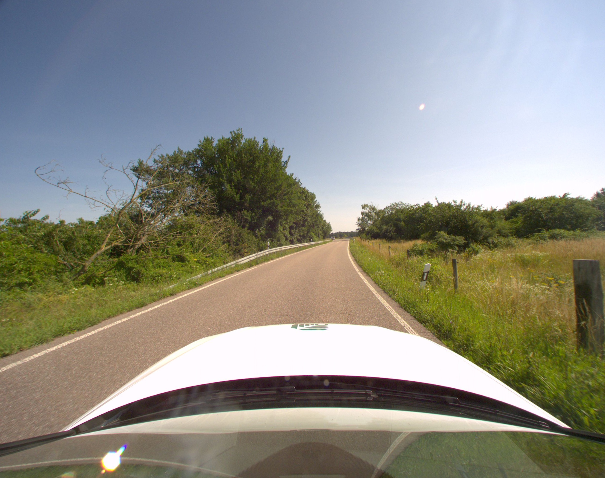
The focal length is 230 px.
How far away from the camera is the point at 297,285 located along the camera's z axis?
7.22 m

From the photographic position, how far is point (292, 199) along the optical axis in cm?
2371

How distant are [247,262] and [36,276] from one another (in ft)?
25.2

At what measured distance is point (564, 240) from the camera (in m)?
19.0

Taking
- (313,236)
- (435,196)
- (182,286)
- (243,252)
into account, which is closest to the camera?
(182,286)

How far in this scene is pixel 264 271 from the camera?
1051 centimetres

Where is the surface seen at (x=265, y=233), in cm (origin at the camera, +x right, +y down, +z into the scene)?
(-403, -35, 2188)

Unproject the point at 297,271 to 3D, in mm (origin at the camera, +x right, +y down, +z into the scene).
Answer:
(-410, 1517, 10406)

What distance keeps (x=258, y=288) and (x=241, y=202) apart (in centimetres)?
1473

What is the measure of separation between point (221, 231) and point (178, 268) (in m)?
6.22

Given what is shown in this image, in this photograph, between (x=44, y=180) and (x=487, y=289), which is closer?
(x=487, y=289)

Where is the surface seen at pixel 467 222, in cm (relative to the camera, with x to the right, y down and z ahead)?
(1534, -146, 2155)

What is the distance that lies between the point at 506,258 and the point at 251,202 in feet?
63.2

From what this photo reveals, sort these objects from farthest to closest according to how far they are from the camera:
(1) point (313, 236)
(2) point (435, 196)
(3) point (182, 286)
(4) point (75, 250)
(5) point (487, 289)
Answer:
(1) point (313, 236) > (2) point (435, 196) > (4) point (75, 250) > (3) point (182, 286) > (5) point (487, 289)

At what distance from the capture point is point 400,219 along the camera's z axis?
223 ft

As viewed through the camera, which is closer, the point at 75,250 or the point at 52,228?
the point at 52,228

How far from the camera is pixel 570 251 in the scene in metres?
12.5

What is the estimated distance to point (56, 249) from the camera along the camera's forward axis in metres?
9.47

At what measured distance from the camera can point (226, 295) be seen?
6173 millimetres

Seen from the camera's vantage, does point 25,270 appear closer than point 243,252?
Yes

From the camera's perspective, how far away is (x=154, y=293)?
6.07 metres

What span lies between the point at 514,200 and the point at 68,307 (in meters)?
85.0

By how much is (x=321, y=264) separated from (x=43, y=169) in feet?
36.8
